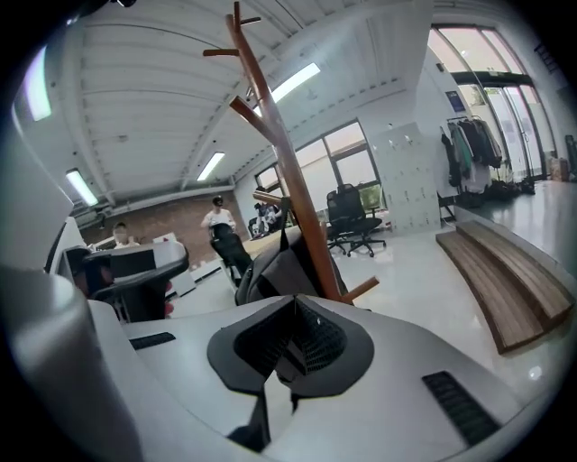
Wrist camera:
<question>distance camera point column 208, row 168</question>
<answer>approximately 2.40m</answer>
<question>Point column 176, row 161: more than 5.1m from the lens or not? Reply YES or NO.</question>
<answer>NO</answer>
<question>What distance separates point column 242, row 137 from the camera?</question>
<answer>approximately 2.41m</answer>
<question>Which is farther out, point column 317, row 175 or point column 233, row 202?</question>
<answer>point column 233, row 202</answer>
<question>Point column 330, row 187 — depth?</question>
<answer>approximately 3.11m</answer>
<question>How far is point column 342, row 112 from where the picture was taken?</question>
<answer>approximately 2.13m</answer>
